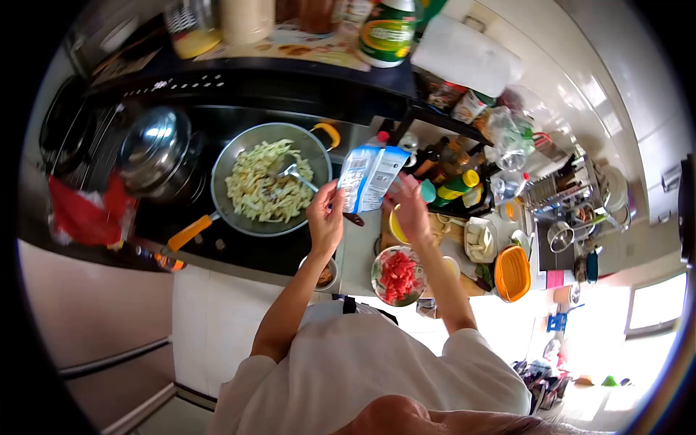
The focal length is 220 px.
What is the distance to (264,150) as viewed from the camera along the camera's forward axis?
25.38 inches

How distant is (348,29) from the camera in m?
0.325

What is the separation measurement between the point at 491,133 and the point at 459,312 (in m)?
0.455

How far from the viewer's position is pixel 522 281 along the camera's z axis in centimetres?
81.4

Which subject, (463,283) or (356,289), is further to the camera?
(463,283)

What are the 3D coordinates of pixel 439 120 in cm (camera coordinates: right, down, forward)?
(20.1, -22.1, 48.5)

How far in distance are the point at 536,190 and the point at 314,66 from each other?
1194 mm

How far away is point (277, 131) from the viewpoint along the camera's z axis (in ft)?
2.257

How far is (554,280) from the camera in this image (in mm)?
946

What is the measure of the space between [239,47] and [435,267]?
1.852ft

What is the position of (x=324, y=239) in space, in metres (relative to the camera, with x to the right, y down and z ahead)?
(-0.056, 0.049, 0.372)

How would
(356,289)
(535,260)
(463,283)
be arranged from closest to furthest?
(356,289) < (463,283) < (535,260)

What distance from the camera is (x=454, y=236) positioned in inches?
32.20

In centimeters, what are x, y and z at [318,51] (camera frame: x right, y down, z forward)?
(-6.1, -25.5, 28.4)

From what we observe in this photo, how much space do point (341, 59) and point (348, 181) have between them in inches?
8.27

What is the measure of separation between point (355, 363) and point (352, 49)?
48.7 cm

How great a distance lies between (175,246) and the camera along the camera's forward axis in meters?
0.411

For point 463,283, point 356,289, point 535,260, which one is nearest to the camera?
point 356,289

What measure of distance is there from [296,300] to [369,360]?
0.559 feet

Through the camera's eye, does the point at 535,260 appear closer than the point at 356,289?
No

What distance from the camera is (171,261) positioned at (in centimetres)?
104.1

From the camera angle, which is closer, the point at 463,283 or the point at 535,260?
the point at 463,283

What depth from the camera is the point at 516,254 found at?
32.59 inches
